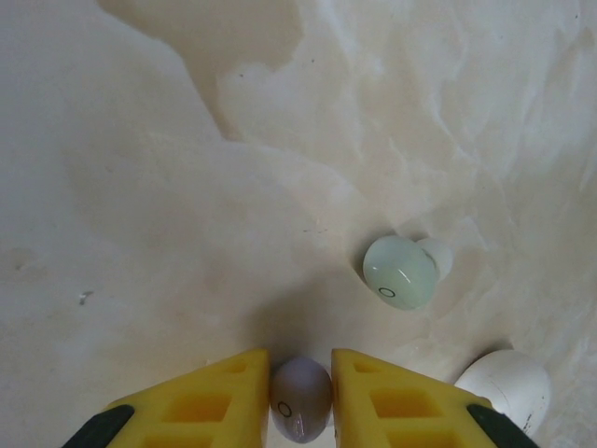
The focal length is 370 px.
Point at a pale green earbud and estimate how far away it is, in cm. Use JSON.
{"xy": [401, 271], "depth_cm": 8.5}
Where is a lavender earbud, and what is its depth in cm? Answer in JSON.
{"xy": [300, 399], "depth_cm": 8.4}
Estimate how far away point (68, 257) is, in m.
0.062
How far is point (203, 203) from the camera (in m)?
0.070
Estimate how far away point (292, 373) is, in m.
0.087
